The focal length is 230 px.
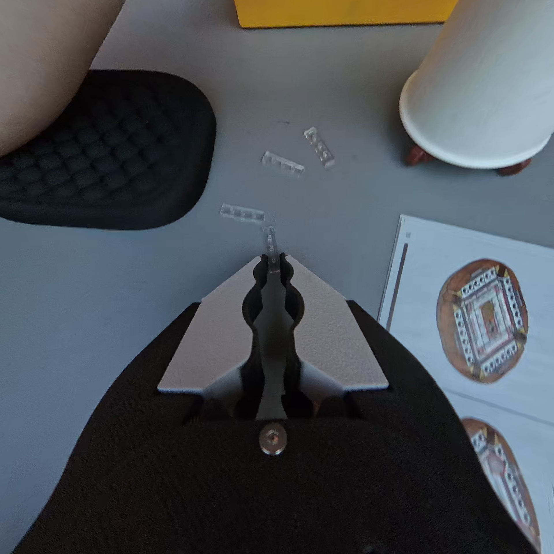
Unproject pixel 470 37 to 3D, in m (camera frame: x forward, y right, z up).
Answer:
(0.106, 0.088, 0.109)

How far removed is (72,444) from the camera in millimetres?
140

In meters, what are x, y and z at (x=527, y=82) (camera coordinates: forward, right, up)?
(0.101, 0.109, 0.085)

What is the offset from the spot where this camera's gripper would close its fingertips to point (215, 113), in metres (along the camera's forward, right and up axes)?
(0.033, -0.047, 0.117)

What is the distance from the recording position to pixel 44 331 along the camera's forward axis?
0.513ft

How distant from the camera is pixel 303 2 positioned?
7.14 inches

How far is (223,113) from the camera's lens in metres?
0.186

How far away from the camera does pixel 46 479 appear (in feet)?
0.448

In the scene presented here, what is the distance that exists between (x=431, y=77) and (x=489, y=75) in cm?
3.2

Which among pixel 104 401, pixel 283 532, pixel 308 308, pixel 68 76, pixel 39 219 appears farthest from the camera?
pixel 39 219

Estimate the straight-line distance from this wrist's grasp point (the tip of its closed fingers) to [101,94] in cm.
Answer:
17.9

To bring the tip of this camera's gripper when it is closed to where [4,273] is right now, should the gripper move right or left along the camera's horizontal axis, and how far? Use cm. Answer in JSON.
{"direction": "left", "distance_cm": 19.5}

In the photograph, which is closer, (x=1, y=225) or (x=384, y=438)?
(x=384, y=438)

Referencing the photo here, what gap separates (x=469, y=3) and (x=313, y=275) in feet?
0.459

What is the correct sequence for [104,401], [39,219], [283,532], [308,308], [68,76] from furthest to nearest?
[39,219] → [68,76] → [308,308] → [104,401] → [283,532]

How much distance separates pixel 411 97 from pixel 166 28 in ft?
0.741

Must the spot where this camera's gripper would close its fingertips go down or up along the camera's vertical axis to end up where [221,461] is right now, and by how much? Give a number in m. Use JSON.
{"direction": "down", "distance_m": 0.050}

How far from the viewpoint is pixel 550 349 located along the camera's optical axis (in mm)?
132

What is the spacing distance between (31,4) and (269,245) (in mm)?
142

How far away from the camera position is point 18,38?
99mm

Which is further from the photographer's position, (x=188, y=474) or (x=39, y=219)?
(x=39, y=219)

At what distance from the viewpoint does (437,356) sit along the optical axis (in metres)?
0.135

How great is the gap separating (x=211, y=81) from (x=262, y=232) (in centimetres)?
14.2

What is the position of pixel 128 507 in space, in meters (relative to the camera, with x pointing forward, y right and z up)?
(0.041, -0.026, -0.041)

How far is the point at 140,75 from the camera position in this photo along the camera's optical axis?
0.572 feet

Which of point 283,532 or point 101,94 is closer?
point 283,532

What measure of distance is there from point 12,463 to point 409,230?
0.285m
